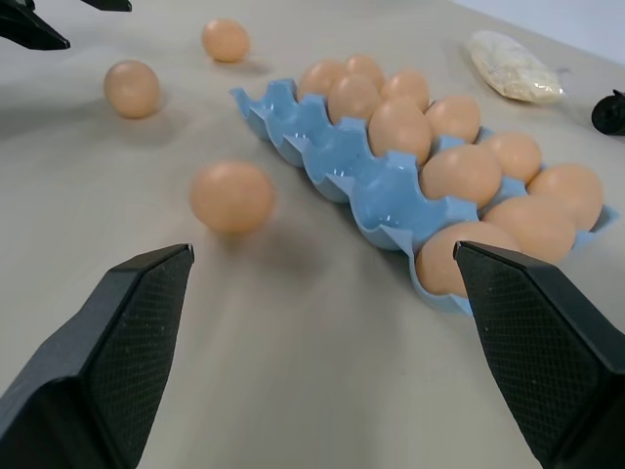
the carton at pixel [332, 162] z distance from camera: 26.3 cm
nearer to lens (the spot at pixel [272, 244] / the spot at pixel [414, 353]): the spot at pixel [414, 353]
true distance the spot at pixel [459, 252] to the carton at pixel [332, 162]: 16.9 cm
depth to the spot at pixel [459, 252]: 10.4 cm
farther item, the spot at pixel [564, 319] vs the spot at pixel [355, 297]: the spot at pixel [355, 297]
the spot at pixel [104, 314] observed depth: 6.4 cm
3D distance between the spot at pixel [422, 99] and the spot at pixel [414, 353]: 21.8 cm
